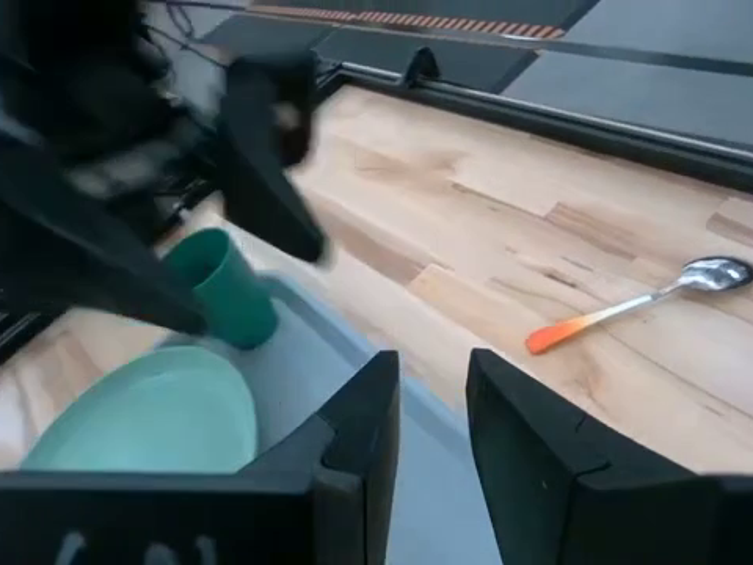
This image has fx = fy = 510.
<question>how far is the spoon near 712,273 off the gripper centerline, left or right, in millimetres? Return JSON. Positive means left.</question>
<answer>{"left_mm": -229}</answer>
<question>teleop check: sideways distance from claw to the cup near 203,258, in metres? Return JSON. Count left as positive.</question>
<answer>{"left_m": 0.18}</answer>
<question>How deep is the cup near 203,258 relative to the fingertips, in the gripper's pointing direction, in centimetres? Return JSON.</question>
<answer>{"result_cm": 36}</answer>
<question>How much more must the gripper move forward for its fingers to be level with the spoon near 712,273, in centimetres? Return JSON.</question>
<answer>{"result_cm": 25}</answer>
